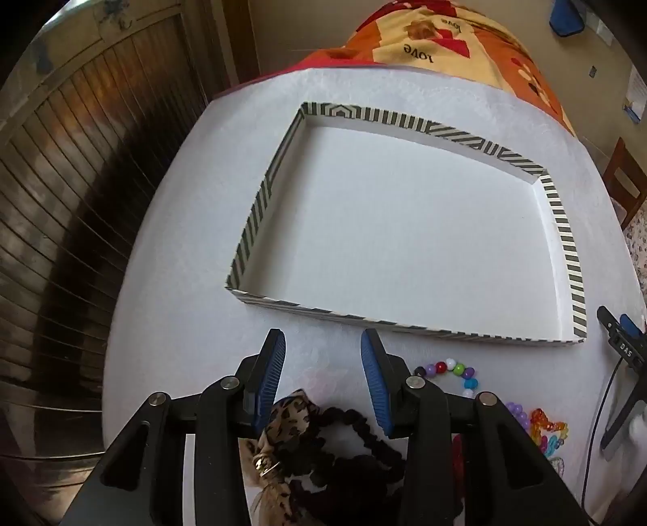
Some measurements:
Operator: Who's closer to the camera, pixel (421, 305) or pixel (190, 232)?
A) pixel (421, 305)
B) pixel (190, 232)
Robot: A
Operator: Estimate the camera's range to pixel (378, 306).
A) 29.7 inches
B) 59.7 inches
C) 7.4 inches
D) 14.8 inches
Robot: C
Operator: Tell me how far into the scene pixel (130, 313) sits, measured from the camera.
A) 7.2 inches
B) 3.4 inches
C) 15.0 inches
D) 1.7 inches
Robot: A
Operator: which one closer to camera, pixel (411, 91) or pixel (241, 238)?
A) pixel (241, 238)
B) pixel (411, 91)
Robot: A
